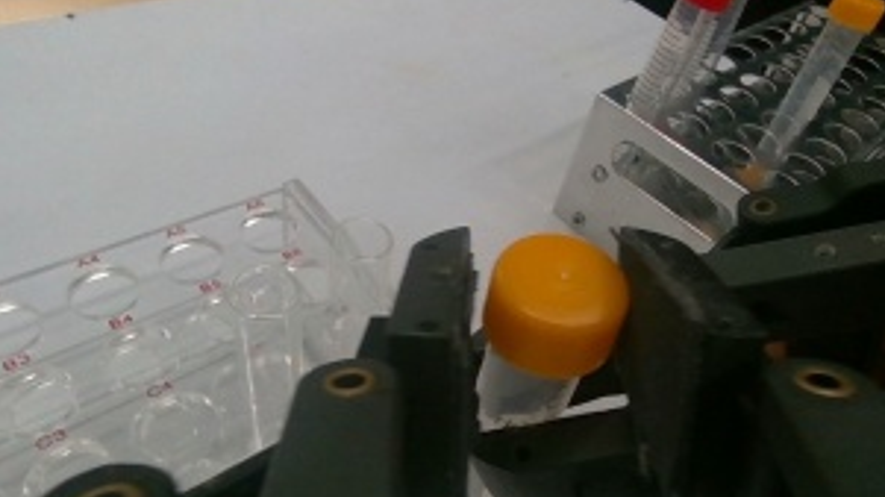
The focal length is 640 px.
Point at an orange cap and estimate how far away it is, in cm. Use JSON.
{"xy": [554, 310], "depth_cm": 9.4}
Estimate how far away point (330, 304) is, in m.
0.179
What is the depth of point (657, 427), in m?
0.087
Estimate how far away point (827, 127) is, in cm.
30.3
